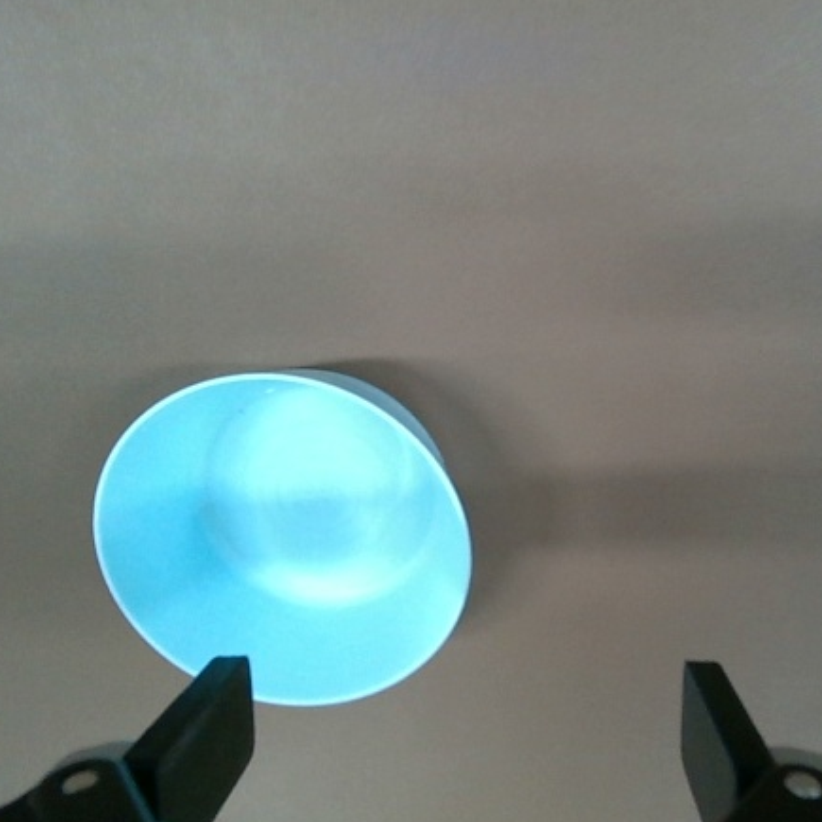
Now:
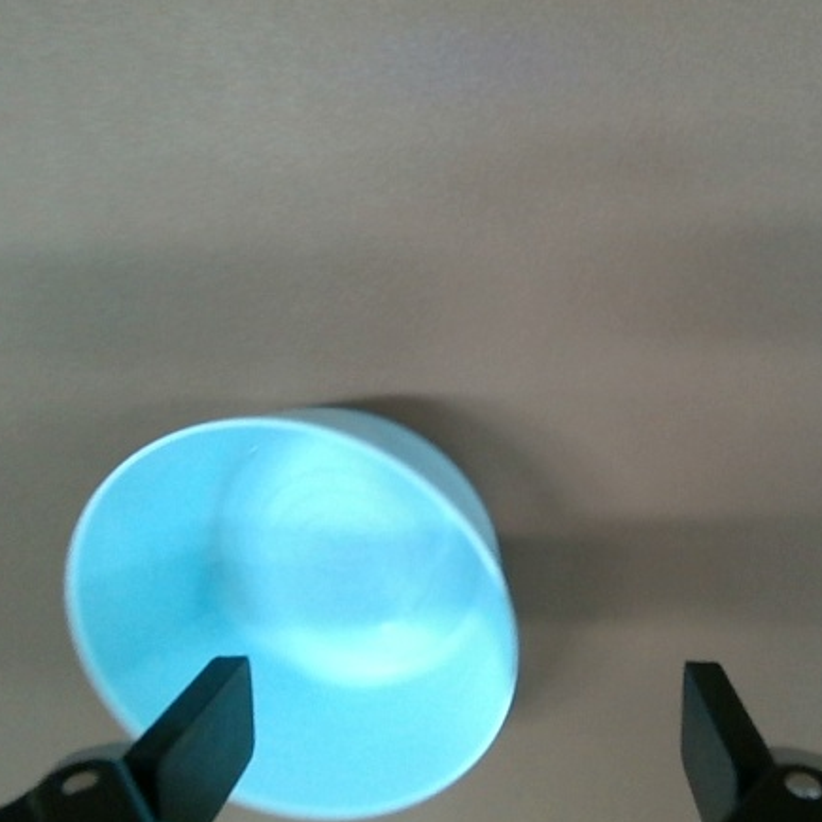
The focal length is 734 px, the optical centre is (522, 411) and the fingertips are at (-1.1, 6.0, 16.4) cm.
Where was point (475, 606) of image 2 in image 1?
[429, 538]
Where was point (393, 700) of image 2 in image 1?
[358, 616]
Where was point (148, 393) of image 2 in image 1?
[148, 357]
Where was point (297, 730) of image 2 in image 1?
[277, 640]
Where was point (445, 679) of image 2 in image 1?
[402, 598]
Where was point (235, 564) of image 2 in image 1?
[225, 504]
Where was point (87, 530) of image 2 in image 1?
[110, 471]
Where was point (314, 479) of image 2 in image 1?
[296, 429]
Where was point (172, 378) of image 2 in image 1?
[171, 345]
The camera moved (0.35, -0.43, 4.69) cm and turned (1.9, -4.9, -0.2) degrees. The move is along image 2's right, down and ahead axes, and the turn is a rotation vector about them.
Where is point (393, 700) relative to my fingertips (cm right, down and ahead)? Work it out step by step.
Match in image 1: (358, 616)
Lens distortion: small
Corrected for the turn = (358, 616) rotated by (-1.9, 4.9, 0.2) degrees = (421, 639)
Parallax in y = 639 − 700 = -61 px
Pixels from centre = 639 − 411 = 228 px
Depth = (focal length × move down − pixels from centre × move ahead) / parallax = (734 × (-0.43) − 228 × 4.69) / (-61) = (-315.62 − 1069.32) / (-61) = -1384.94 / (-61) = 22.7 cm
Right of the camera = (x − centre x) × depth / focal length = (393 − 522) × 22.7 / 734 = -4.0 cm
Down from the camera = (y − centre y) × depth / focal length = (700 − 411) × 22.7 / 734 = 8.9 cm
From the fingertips = (right, down, depth) − fingertips = (-4.0, 8.9, 22.7) − (-1.1, 6.0, 16.4) = (-2.9, 2.9, 6.3) cm
Between the fingers? no
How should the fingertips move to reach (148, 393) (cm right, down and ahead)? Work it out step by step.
Match in image 1: (148, 357)
Lens distortion: small
Corrected for the turn = (148, 357) rotated by (-1.9, 4.9, 0.2) degrees = (225, 382)
Parallax in x = 225 − 148 = 77 px
Pixels from centre = 225 − 522 = -297 px
Depth = (focal length × move right − pixels from centre × move ahead) / parallax = (734 × 0.35 − (-297) × 4.69) / 77 = (256.9 − (-1392.93)) / 77 = 1649.83 / 77 = 21.4 cm
Right of the camera = (x − centre x) × depth / focal length = (148 − 522) × 21.4 / 734 = -10.9 cm
Down from the camera = (y − centre y) × depth / focal length = (393 − 411) × 21.4 / 734 = -0.5 cm
From the fingertips = (right, down, depth) − fingertips = (-10.9, -0.5, 21.4) − (-1.1, 6.0, 16.4) = (-9.8, -6.5, 5.0) cm
Between the fingers? no
